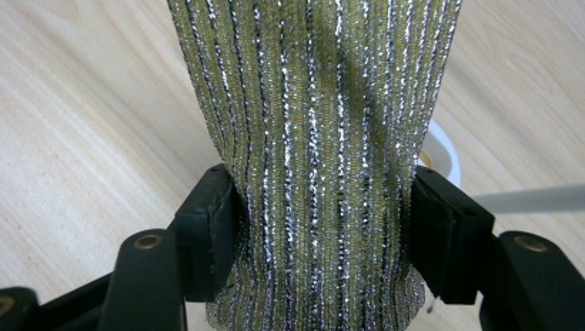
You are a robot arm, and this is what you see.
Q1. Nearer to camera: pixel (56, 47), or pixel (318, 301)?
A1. Pixel (318, 301)

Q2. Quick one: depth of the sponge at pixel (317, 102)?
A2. 0.069 metres

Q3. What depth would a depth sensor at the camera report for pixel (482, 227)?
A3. 0.069 metres

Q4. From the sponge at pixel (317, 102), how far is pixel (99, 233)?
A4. 0.136 metres

